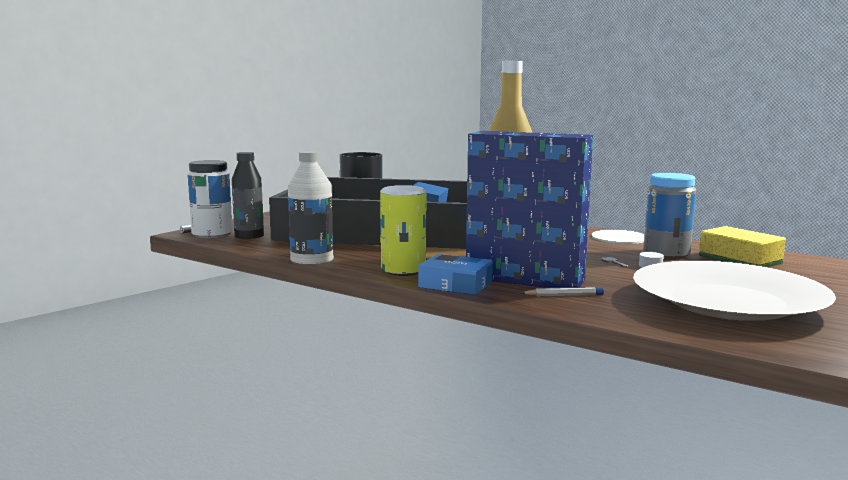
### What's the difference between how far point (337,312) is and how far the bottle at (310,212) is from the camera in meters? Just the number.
2.32

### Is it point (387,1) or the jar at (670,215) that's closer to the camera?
jar at (670,215)

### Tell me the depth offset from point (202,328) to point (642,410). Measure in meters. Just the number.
-0.76

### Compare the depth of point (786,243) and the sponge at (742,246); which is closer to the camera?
sponge at (742,246)

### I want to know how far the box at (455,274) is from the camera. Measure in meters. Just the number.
0.97

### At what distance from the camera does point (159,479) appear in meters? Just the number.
2.02

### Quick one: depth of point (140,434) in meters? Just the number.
2.26

